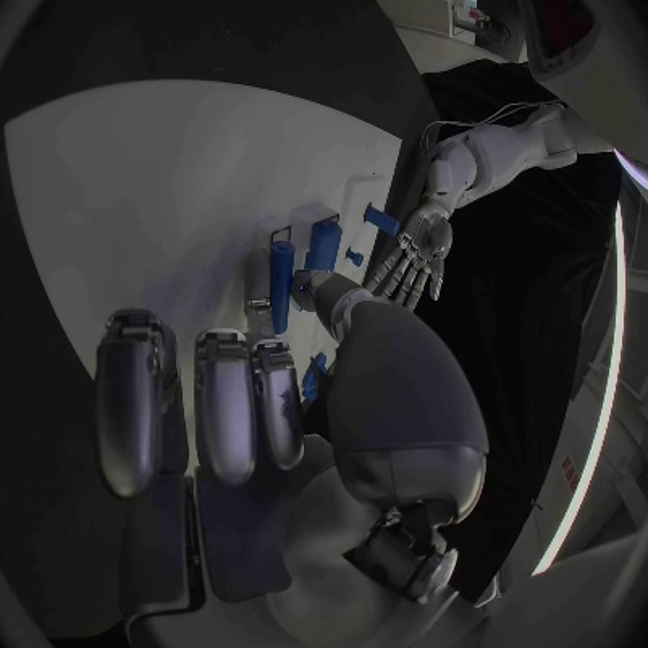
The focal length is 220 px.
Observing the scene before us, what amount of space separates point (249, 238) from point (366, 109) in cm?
16.1

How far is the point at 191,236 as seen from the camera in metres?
0.092

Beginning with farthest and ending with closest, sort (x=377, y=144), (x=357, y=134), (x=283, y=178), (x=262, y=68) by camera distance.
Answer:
(x=377, y=144), (x=357, y=134), (x=283, y=178), (x=262, y=68)

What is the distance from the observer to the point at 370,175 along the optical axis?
23.9 cm

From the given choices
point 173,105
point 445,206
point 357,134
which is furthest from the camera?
point 445,206

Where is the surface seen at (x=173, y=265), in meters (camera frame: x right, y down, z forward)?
(-0.074, -0.023, 0.090)

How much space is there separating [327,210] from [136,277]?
0.460 ft

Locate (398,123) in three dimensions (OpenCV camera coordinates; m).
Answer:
(0.111, -0.226, 0.251)

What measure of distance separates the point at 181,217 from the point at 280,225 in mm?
74

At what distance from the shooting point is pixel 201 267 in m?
0.105

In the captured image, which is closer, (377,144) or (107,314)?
(107,314)

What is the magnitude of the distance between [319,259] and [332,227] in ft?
0.074

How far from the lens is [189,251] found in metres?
0.095

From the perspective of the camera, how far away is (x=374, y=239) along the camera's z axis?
1.171 feet

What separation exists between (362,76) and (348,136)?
0.051 meters

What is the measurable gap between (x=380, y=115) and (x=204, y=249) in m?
0.229

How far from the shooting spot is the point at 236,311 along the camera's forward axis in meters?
0.146

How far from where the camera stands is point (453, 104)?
0.863m

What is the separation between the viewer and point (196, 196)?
0.085 metres

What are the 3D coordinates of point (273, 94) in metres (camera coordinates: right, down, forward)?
(-0.026, -0.103, 0.093)

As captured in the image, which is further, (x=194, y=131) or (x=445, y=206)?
(x=445, y=206)

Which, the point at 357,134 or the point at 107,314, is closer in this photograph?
the point at 107,314

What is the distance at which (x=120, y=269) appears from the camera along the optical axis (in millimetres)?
66
